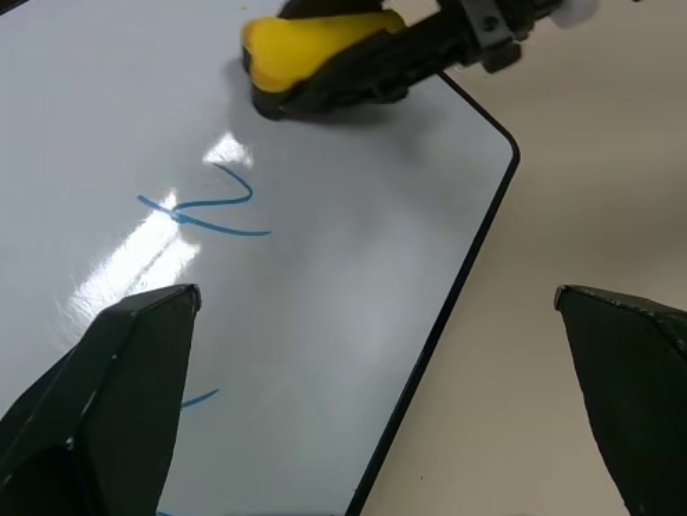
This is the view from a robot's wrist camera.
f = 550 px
How far off is the eraser at pixel x=315, y=43 from whoever took this picture in mm? Roughly is fine.
210 millimeters

Judging by depth only, is the spot at pixel x=344, y=32 nearer to the viewer than the spot at pixel x=507, y=199? Write 1 for yes and 0 for no.
1

Depth of the spot at pixel x=587, y=14 from the viewer in mm? Roughly is fine.
187 millimeters

Looking at this photo, what's the depth of the spot at pixel x=9, y=246 in mm? Roughly is fine.
164 millimeters

Which one is closer up, the spot at pixel x=123, y=20 or the spot at pixel x=600, y=391?
The spot at pixel x=600, y=391

